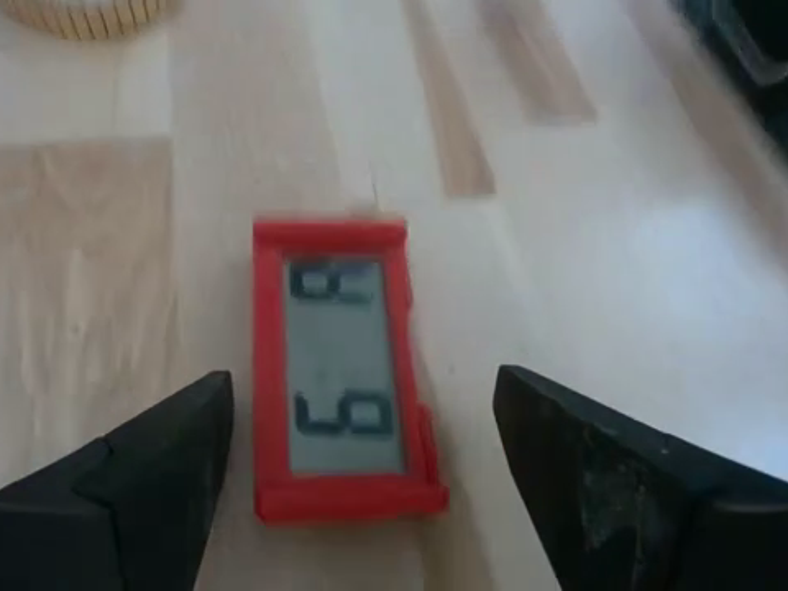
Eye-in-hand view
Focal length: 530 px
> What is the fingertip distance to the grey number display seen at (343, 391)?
0.006 meters.
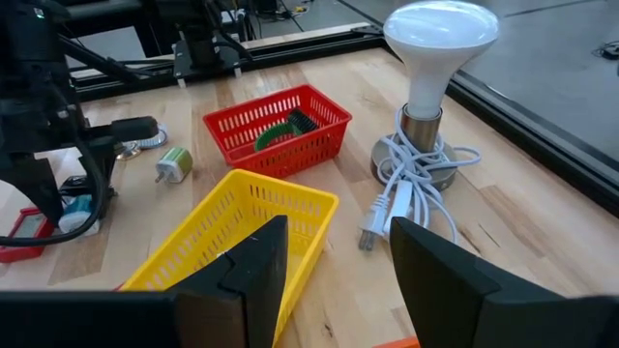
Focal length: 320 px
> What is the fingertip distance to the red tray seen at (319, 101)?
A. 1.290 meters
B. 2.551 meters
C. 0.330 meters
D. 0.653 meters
C. 0.330 meters
